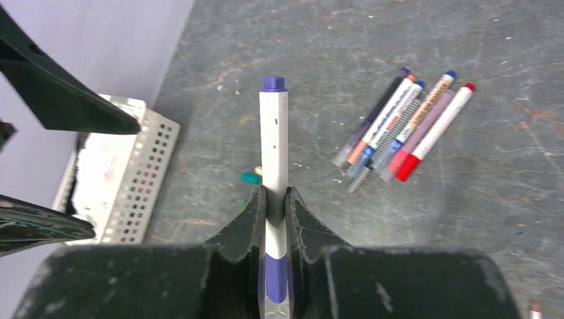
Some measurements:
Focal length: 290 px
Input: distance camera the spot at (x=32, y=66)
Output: Approximately 187 mm.
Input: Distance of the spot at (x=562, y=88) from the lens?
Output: Approximately 262 mm.
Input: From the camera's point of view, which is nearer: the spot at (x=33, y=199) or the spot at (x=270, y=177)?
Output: That's the spot at (x=270, y=177).
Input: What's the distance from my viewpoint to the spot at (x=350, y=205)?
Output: I'd estimate 339 mm.
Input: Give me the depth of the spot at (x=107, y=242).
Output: 474 mm from the camera.
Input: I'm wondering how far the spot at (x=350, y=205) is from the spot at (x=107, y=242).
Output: Best guess: 403 mm.
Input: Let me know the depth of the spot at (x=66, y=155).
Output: 583 mm.
